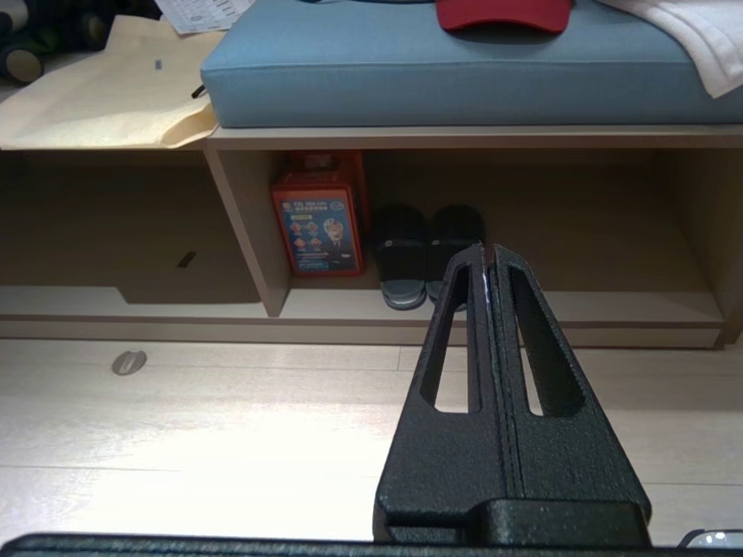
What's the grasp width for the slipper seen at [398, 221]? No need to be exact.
approx. 96 millimetres
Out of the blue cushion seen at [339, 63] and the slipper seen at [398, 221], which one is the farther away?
the slipper
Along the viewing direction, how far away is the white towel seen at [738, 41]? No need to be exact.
approx. 581 millimetres
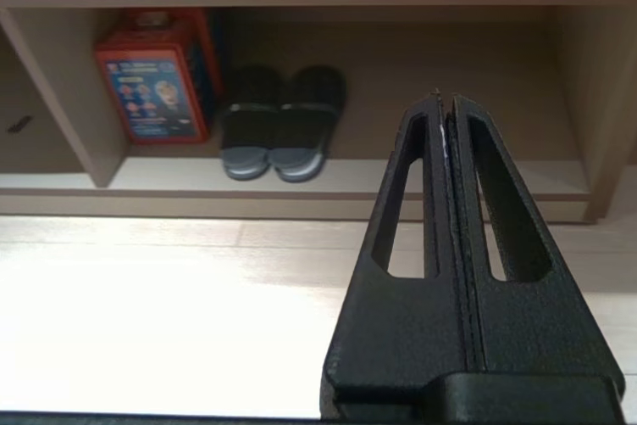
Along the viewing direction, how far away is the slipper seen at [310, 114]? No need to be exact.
approx. 969 millimetres
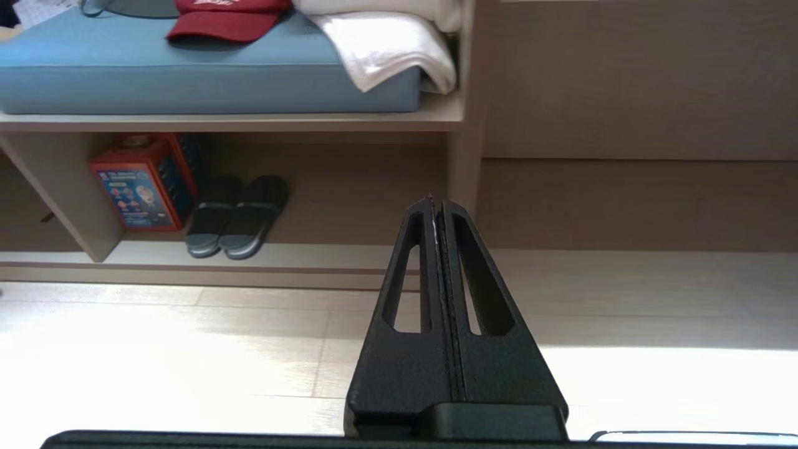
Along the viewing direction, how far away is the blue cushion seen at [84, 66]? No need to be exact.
approx. 630 millimetres
